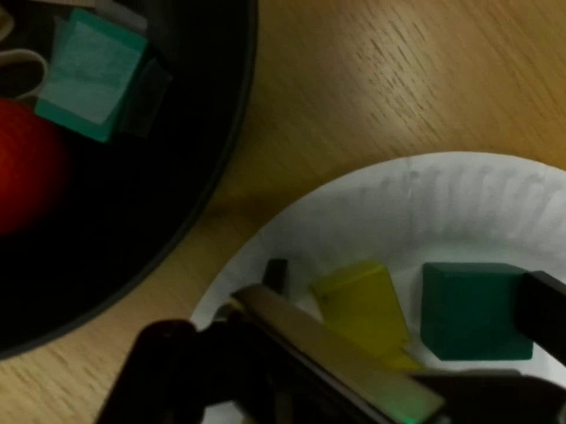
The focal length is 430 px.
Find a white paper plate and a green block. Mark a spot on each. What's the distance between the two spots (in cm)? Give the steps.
White paper plate: at (458, 206), depth ≈ 16.9 cm
Green block: at (469, 331), depth ≈ 15.5 cm
Difference across the image ≈ 4.5 cm
Depth difference = 16.9 - 15.5 = 1.4 cm
Straight-line distance = √(difference across the image² + depth difference²) = √(4.5² + 1.4²) = 4.7 cm
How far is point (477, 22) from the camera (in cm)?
17.4
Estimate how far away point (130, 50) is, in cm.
13.2
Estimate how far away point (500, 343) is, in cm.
15.5
